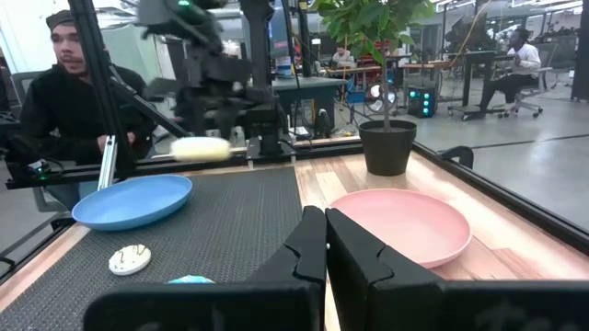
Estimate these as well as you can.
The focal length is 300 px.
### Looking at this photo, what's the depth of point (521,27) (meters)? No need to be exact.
3.46 m

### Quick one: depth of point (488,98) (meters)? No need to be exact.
3.73 m

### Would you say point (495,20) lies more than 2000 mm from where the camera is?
yes

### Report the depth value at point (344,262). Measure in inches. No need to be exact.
3 in

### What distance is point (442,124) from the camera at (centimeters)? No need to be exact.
377 cm

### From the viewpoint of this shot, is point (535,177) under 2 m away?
no

